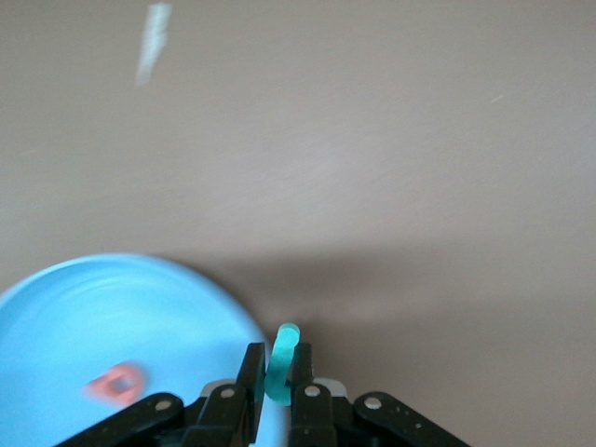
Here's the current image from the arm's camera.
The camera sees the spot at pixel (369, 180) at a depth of 0.24 m.
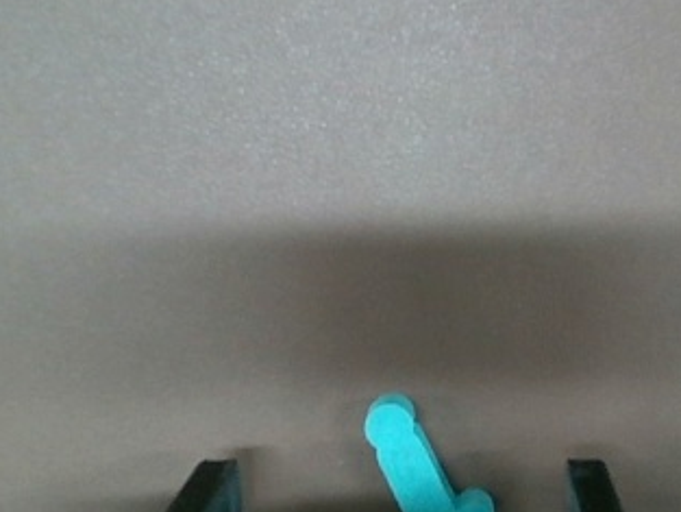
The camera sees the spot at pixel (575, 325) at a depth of 0.16 m.
